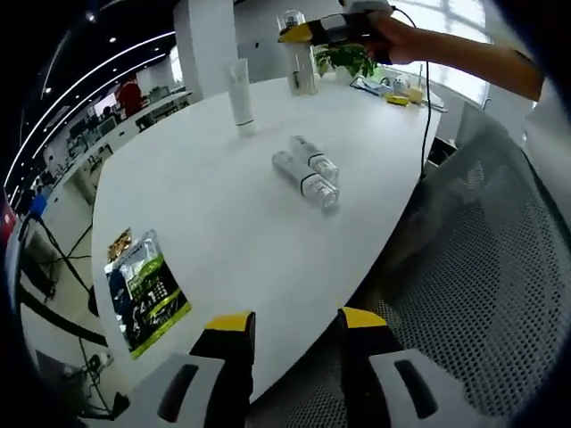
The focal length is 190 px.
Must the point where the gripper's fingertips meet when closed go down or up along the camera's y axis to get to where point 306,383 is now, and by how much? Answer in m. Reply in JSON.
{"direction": "down", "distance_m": 0.083}

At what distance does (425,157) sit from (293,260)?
0.366 m

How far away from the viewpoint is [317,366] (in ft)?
0.419

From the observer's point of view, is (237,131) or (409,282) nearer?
(409,282)

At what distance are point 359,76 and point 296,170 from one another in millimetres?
1075

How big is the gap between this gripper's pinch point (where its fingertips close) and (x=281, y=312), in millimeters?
48

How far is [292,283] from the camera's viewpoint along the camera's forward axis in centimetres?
17.8

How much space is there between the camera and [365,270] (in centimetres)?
18.1

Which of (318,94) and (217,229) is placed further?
(318,94)

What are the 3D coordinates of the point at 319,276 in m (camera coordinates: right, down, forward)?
(0.025, 0.050, 0.181)

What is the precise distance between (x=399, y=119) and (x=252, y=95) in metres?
0.638

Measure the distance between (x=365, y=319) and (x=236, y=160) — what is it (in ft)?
1.074

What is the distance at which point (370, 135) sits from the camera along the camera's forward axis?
14.77 inches

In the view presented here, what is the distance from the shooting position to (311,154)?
26.9 cm

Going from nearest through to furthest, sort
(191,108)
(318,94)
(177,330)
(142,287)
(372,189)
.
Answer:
(177,330) → (142,287) → (372,189) → (318,94) → (191,108)

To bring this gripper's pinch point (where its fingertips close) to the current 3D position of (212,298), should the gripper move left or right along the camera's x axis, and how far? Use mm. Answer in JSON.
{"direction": "left", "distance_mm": 81}

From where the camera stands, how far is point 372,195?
24.8 centimetres

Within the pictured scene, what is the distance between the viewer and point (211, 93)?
6.610 feet

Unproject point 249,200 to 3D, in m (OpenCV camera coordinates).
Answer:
(-0.062, -0.036, 0.255)

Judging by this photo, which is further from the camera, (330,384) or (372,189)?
(372,189)

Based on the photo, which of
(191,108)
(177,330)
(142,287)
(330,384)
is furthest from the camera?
(191,108)

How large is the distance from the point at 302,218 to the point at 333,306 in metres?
0.111

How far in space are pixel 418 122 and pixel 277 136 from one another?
0.507 meters

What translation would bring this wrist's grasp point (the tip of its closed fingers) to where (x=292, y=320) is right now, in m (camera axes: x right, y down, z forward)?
(0.001, 0.035, 0.032)

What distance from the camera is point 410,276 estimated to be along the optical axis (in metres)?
0.164

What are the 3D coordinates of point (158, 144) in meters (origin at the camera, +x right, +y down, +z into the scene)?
(-0.448, -0.267, 0.459)

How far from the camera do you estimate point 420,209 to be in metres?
0.226
